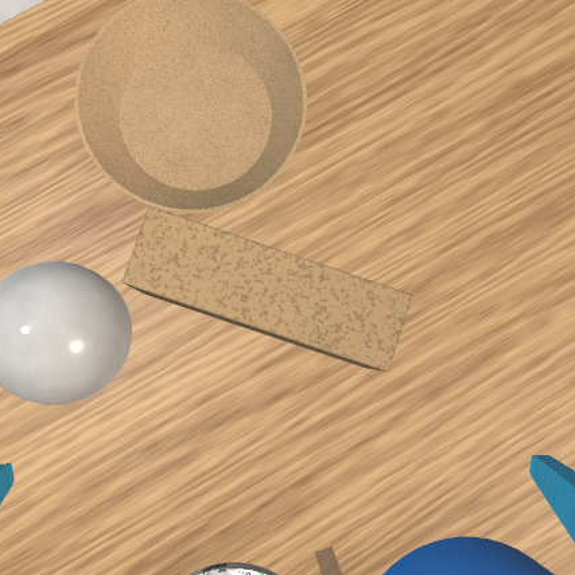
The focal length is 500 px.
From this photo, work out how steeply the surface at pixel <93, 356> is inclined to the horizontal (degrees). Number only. 51
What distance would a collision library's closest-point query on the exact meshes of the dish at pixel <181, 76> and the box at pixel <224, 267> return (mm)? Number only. 7
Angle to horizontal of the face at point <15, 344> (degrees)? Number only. 11
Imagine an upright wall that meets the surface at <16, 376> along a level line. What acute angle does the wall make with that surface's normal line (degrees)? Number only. 38
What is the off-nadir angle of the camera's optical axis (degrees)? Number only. 8
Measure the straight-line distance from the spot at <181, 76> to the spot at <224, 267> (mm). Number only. 138
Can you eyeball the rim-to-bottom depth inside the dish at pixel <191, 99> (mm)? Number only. 20
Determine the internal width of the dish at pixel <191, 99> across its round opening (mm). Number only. 126
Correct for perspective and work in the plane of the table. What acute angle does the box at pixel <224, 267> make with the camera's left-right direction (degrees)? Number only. 18
